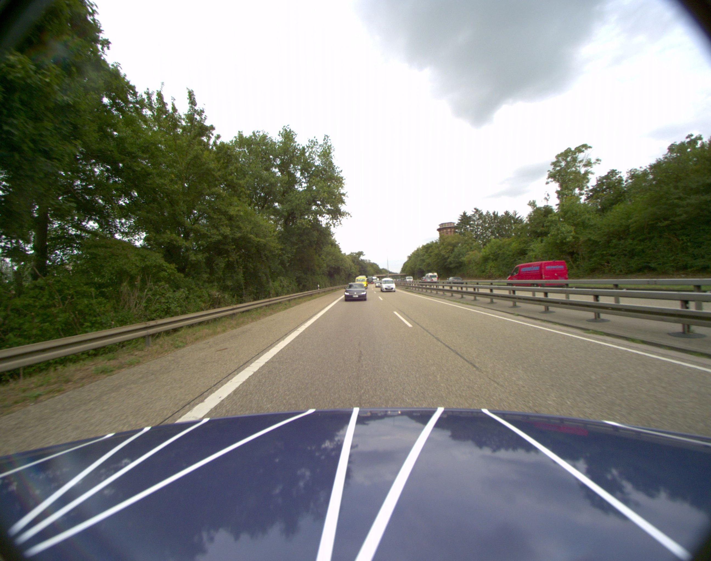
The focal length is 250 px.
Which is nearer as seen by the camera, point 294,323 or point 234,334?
point 234,334

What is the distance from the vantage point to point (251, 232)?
57.4 feet

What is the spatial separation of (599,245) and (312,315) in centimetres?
2987

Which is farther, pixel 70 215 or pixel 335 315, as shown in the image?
pixel 335 315

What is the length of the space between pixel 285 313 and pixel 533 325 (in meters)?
11.3

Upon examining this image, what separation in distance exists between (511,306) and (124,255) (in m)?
16.3

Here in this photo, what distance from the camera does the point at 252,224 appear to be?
17.7 m

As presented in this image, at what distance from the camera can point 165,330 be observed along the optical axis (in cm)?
653

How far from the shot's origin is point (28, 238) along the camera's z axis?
6878 mm

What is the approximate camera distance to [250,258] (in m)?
19.3

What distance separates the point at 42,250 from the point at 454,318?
20.8m

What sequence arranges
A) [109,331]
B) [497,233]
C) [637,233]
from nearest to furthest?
[109,331] < [637,233] < [497,233]

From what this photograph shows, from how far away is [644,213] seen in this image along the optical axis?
1947 centimetres

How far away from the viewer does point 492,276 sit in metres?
46.2

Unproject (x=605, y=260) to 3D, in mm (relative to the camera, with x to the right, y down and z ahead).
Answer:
(24562, -2221, 24665)

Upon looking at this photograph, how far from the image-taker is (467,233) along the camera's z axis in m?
67.8

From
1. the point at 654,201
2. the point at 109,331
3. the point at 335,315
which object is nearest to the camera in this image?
the point at 109,331

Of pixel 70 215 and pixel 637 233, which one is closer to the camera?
pixel 70 215

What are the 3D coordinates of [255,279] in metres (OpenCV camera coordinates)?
(-7.93, -0.29, 19.47)

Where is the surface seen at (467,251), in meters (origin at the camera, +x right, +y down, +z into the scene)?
(27.78, -8.05, 62.56)

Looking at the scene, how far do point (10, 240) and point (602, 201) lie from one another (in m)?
47.4

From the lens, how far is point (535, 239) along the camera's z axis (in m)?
37.4

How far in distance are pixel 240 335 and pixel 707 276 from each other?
95.4ft
